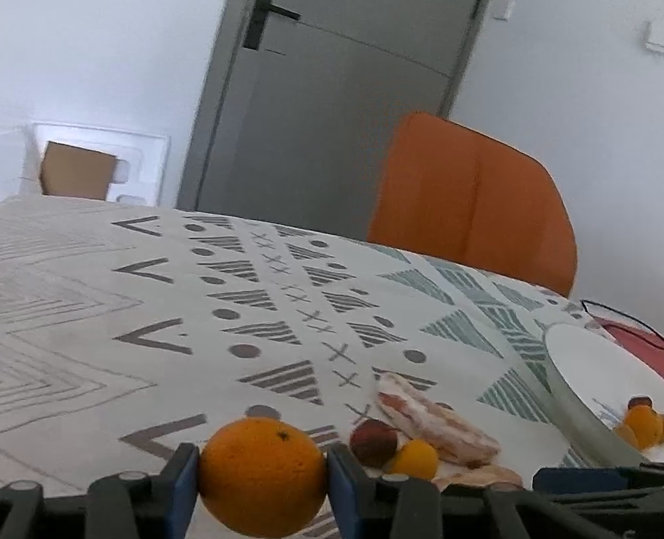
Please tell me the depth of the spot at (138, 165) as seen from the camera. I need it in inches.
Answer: approx. 60.0 in
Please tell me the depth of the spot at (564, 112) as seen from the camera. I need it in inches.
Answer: approx. 50.6 in
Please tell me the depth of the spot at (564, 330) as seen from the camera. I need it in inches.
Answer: approx. 16.7 in
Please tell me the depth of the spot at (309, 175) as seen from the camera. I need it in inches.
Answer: approx. 69.0 in
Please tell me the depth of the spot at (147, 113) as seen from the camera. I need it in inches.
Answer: approx. 58.6 in
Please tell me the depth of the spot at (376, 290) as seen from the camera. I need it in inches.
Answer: approx. 17.2 in
